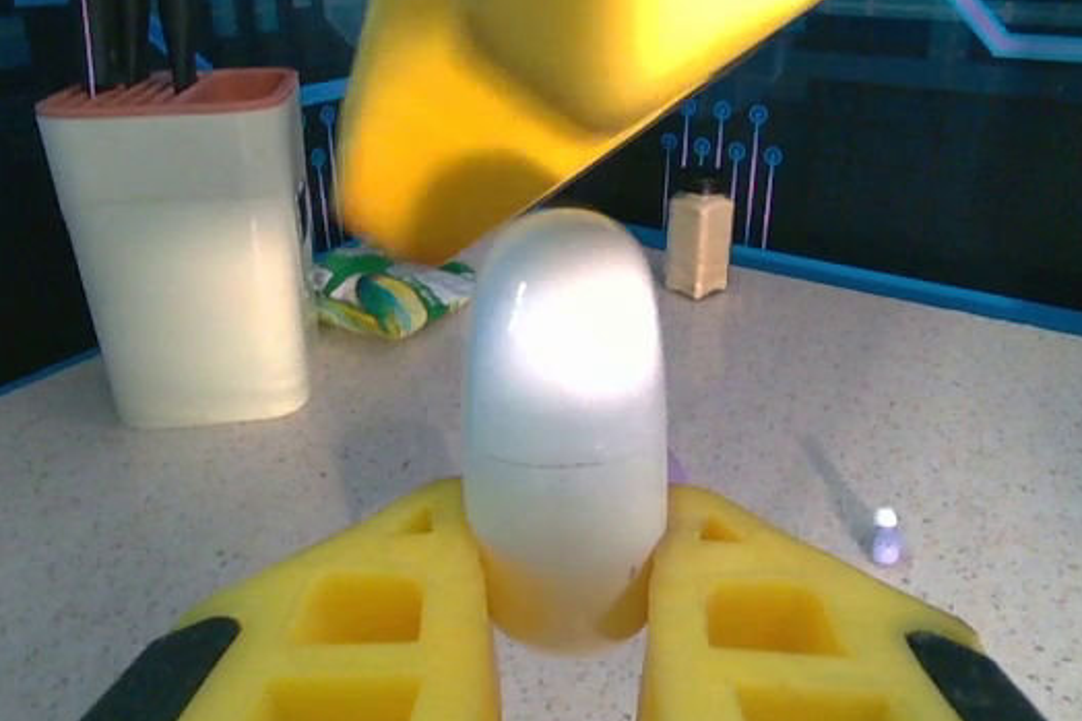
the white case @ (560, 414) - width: 2 cm.
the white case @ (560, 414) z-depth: 7 cm.
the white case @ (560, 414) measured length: 4 cm.
